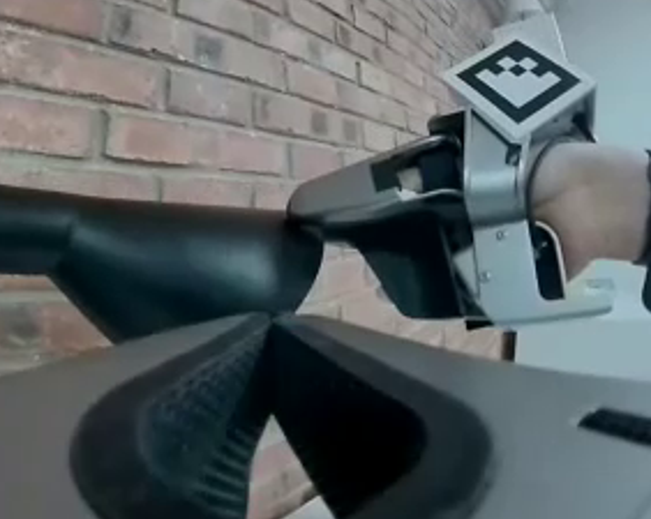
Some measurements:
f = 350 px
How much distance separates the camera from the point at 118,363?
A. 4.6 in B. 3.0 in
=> B
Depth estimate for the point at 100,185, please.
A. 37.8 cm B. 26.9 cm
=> B
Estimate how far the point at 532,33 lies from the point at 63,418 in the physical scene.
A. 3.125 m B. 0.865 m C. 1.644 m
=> C
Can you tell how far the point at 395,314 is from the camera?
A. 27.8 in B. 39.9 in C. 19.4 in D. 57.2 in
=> A
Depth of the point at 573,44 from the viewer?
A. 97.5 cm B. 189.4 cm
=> B
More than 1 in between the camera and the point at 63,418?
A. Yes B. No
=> A
